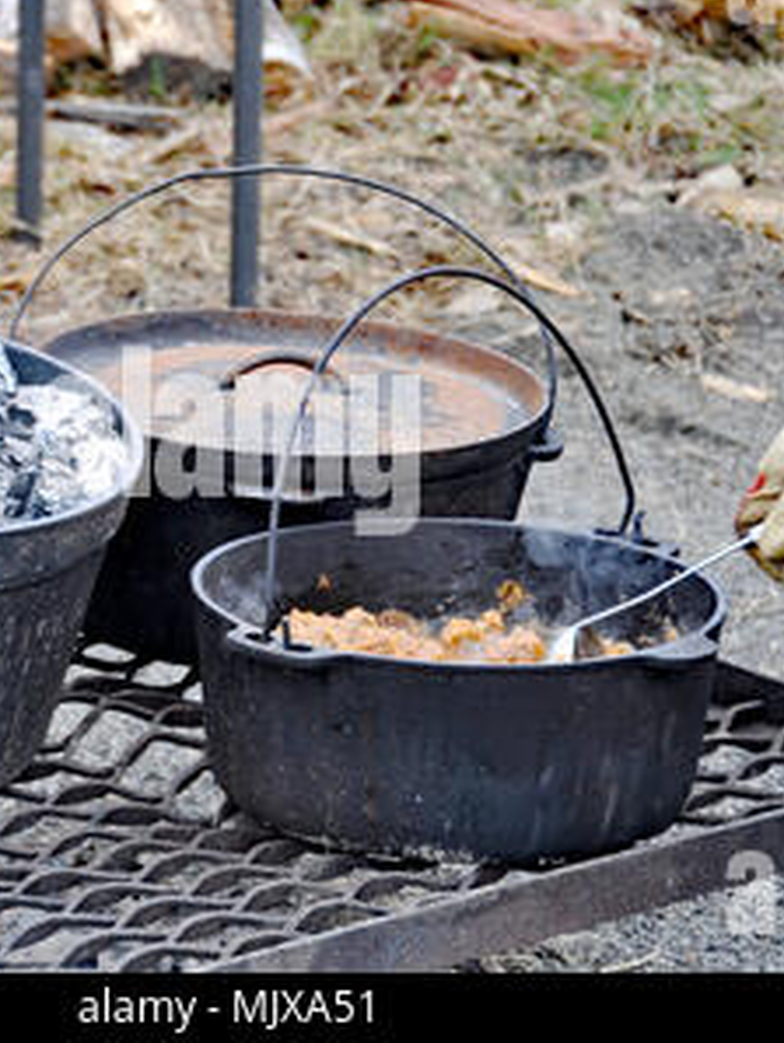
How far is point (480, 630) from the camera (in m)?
2.322
